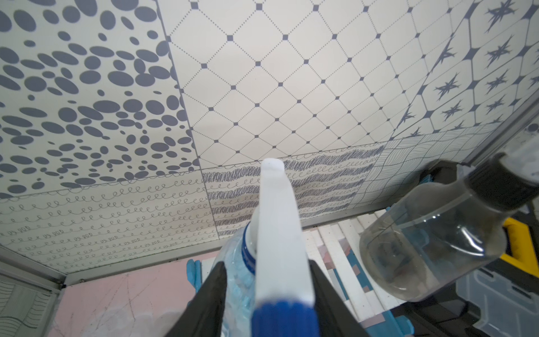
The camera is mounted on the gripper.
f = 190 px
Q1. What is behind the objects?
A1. A white patterned backdrop.

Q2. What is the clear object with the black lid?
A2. It is a transparent bottle or jar.

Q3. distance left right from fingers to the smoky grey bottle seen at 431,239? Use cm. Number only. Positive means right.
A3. 13.8

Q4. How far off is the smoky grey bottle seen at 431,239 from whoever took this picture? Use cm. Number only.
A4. 15.7

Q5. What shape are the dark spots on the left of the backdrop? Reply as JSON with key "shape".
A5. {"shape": "oval"}

